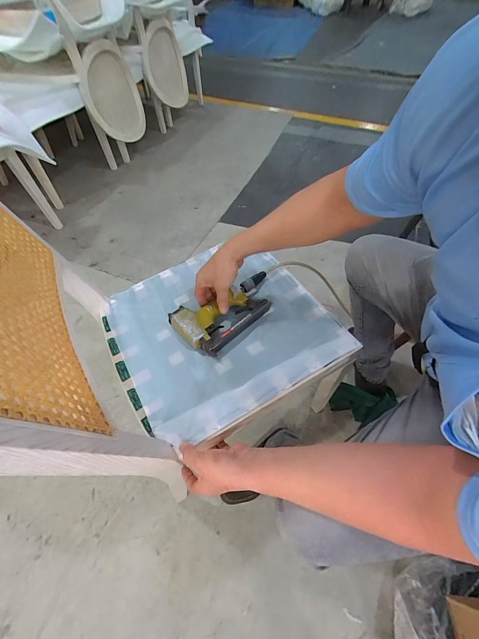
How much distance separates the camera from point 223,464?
0.41 meters

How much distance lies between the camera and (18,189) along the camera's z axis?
1822 millimetres

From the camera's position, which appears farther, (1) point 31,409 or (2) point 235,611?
(2) point 235,611

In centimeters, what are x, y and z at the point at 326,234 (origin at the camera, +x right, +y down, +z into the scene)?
(15.0, -14.7, 48.1)

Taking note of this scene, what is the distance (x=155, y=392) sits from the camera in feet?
1.80

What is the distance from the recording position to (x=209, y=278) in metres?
0.56

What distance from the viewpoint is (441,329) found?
34.1 centimetres

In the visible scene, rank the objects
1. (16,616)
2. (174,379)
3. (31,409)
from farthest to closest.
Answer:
1. (16,616)
2. (174,379)
3. (31,409)

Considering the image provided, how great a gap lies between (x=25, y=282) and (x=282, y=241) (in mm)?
394

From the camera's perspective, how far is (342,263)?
125.0cm

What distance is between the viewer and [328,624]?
2.163 ft

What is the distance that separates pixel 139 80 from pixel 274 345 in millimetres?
2050

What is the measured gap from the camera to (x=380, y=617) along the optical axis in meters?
0.66

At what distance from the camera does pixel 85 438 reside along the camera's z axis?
0.28 metres

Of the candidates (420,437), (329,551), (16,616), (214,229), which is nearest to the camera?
(329,551)

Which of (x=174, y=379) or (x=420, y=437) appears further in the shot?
(x=174, y=379)

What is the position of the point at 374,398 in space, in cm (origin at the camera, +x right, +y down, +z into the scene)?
(43.3, 25.4, 89.0)

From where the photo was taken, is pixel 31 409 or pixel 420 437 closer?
pixel 31 409

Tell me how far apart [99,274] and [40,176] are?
0.72 m

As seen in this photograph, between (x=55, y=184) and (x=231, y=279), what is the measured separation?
1.62 m

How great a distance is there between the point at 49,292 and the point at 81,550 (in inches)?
29.01

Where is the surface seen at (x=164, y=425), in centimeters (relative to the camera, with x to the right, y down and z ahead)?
(-13.7, 19.3, 50.6)

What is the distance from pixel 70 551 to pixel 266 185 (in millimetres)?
1792
